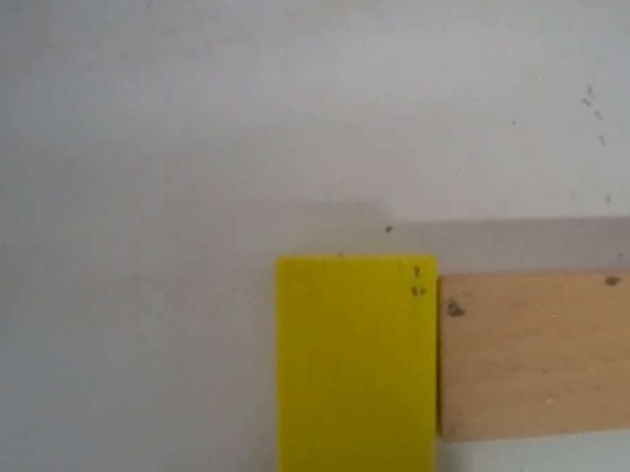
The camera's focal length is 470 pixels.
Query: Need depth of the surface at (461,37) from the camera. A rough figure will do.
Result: It's roughly 97 mm from the lens.
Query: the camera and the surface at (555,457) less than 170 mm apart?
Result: Yes.
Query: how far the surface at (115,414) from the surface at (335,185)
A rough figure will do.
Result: My estimate is 61 mm.
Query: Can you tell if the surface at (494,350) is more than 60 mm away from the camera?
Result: Yes.
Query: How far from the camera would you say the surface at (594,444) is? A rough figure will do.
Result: Its depth is about 95 mm.
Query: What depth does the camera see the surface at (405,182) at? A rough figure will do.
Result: The camera is 96 mm from the surface at (405,182).
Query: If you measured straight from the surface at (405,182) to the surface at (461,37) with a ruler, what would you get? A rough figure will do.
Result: Close to 29 mm.
